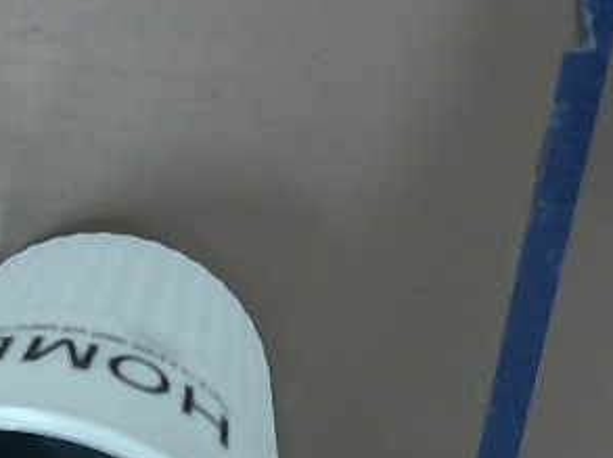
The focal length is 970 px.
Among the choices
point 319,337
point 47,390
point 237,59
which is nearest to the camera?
point 47,390

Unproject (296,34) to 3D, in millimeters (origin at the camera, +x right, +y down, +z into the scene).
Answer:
(-3, -42, 215)

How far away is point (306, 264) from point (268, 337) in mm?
21

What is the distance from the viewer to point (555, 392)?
243 millimetres

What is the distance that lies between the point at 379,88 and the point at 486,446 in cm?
9.4

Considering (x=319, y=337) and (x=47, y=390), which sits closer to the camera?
(x=47, y=390)

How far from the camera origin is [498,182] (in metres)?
0.227

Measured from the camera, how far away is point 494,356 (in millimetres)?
239

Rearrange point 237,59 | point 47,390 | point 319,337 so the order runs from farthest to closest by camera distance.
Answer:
point 319,337
point 237,59
point 47,390

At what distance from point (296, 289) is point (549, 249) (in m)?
0.059

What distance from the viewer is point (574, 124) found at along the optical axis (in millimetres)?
224

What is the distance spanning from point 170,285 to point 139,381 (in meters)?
0.049

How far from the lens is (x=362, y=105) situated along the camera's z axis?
0.220 meters

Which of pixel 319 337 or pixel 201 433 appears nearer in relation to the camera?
pixel 201 433

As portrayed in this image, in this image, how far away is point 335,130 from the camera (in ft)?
0.726

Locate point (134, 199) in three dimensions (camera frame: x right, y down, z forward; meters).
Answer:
(-0.040, -0.007, 0.223)

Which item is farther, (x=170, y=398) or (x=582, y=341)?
(x=582, y=341)

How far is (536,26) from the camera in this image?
21.7 centimetres

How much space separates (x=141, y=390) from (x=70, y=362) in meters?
0.012

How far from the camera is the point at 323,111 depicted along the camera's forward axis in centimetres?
22.0

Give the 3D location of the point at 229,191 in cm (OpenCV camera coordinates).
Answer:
(-1.8, -0.9, 22.4)

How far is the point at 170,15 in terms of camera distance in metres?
0.212

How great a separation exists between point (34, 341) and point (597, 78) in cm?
13.8
